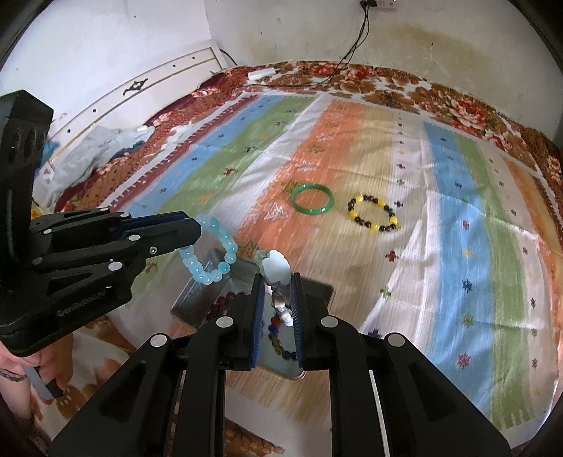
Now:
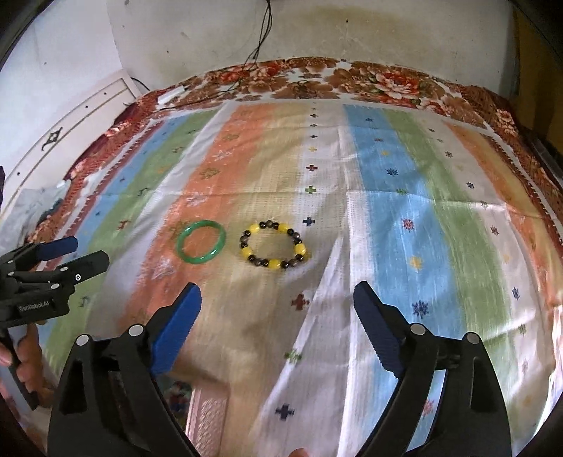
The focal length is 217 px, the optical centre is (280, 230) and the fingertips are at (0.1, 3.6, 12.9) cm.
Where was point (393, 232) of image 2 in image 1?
[455, 227]
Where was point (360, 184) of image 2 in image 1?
[436, 187]
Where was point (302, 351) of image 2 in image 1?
[392, 290]
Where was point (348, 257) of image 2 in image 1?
[425, 235]
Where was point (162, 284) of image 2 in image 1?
[275, 224]
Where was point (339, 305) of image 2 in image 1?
[417, 266]
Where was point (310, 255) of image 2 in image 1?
[399, 226]
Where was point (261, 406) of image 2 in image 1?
[359, 326]
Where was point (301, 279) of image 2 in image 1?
[392, 241]
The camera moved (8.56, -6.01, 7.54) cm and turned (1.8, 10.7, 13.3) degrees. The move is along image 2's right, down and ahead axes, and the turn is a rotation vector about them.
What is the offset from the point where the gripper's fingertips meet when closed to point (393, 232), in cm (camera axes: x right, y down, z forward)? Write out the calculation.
In image 1: (455, 227)
Lens distortion: too large to triangulate
Depth ≈ 25.7 cm
Right of the camera ≈ 14.9 cm
Down from the camera ≈ 0.3 cm
From the fingertips = (right, down, depth) - fingertips = (14.9, 0.3, 25.7) - (0.1, 3.6, 12.9) = (14.8, -3.3, 12.8) cm
Between the fingers? no
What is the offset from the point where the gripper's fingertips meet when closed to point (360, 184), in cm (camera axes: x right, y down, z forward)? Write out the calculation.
In image 1: (436, 187)
Lens distortion: too large to triangulate
Depth ≈ 31.6 cm
Right of the camera ≈ 12.5 cm
Down from the camera ≈ -7.2 cm
From the fingertips = (right, down, depth) - fingertips = (12.5, -7.2, 31.6) - (0.1, 3.6, 12.9) = (12.4, -10.8, 18.7) cm
Between the fingers? no
